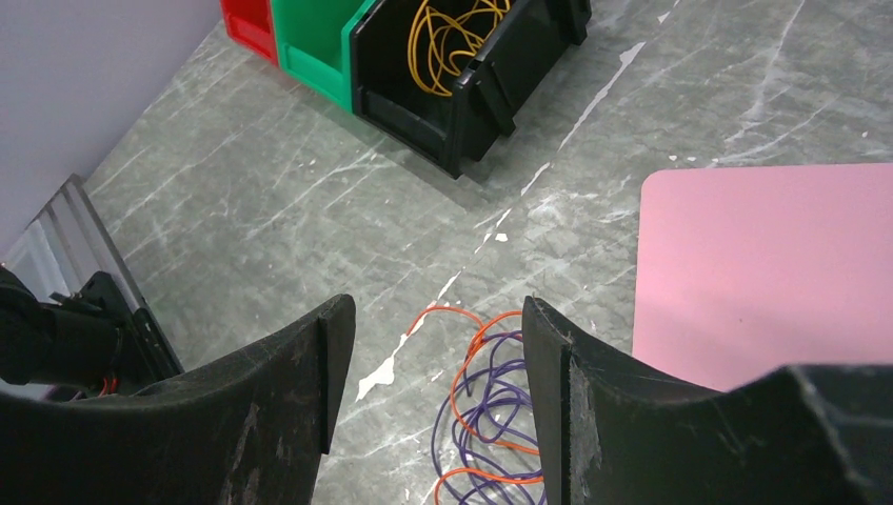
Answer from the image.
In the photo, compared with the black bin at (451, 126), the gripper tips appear lower.
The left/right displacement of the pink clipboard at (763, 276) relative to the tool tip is 17.4 cm right.
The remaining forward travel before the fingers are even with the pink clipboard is 6.7 cm.
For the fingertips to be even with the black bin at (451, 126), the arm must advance 17.2 cm.
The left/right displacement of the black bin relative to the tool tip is 0.3 cm right.
